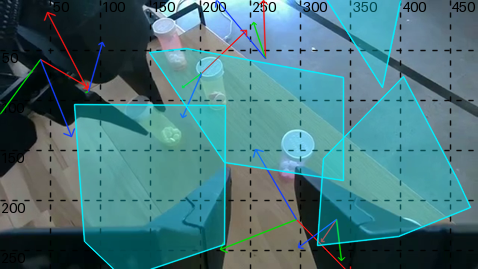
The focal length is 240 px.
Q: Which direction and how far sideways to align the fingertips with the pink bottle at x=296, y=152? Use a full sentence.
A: In the left-right direction, the pink bottle at x=296, y=152 is displaced from the claw by 30 millimeters to the right.
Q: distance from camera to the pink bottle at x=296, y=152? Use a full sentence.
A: From the lens, the pink bottle at x=296, y=152 is about 194 millimeters away.
